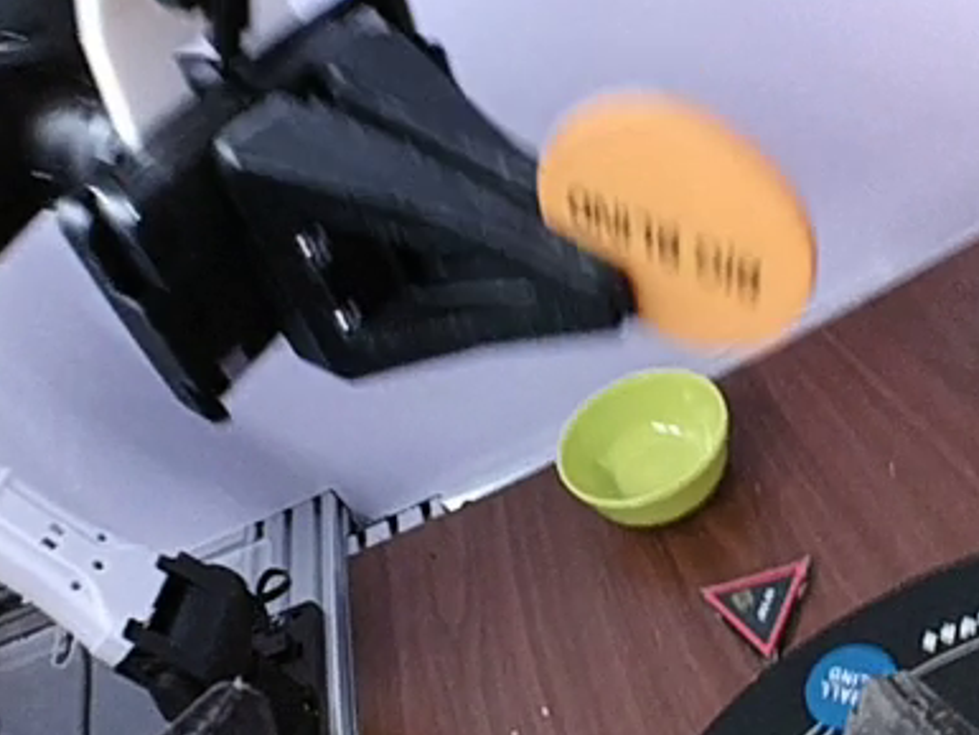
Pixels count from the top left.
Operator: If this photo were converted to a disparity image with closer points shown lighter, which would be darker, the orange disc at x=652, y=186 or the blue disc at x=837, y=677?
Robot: The blue disc.
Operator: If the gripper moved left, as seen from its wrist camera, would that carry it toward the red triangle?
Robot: No.
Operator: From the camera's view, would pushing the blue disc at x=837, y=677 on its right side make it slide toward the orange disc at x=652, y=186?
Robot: Yes.
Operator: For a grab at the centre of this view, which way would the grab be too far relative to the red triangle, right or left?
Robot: Left.
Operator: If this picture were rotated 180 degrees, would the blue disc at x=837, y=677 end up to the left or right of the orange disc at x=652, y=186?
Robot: Left.
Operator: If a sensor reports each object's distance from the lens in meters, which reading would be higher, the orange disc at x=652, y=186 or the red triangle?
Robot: The red triangle.
